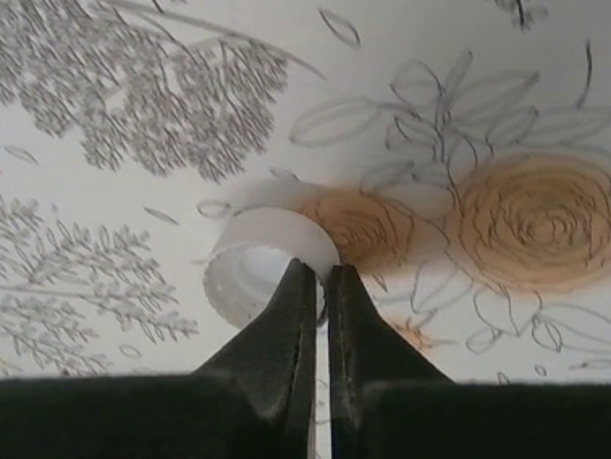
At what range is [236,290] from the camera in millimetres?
164

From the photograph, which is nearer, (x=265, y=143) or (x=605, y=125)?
(x=605, y=125)

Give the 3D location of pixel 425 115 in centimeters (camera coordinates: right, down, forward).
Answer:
(2.3, -2.2, 12.0)

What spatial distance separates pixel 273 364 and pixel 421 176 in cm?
6.0

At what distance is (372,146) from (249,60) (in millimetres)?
30

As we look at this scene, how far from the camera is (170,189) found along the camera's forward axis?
0.151 metres

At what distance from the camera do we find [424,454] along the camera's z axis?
3.3cm

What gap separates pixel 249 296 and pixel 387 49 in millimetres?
77

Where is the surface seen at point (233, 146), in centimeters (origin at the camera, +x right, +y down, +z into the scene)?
(-1.5, -1.8, 13.8)

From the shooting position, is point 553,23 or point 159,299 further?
point 159,299

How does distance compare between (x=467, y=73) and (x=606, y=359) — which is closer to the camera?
(x=467, y=73)

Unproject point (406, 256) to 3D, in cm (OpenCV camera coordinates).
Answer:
(2.3, 0.6, 14.7)

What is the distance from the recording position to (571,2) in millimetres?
99

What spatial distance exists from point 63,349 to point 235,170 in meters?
0.108

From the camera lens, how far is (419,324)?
0.529ft

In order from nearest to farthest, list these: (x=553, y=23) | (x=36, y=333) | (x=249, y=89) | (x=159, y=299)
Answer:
1. (x=553, y=23)
2. (x=249, y=89)
3. (x=159, y=299)
4. (x=36, y=333)

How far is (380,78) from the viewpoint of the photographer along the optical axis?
0.117 meters

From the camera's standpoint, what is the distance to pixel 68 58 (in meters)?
0.133

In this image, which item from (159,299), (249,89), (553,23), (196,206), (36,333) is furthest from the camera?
(36,333)

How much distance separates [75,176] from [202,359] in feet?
0.231

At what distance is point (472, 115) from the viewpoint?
0.387 feet

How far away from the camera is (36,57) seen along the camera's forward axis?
0.135 metres

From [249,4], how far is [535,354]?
0.109m
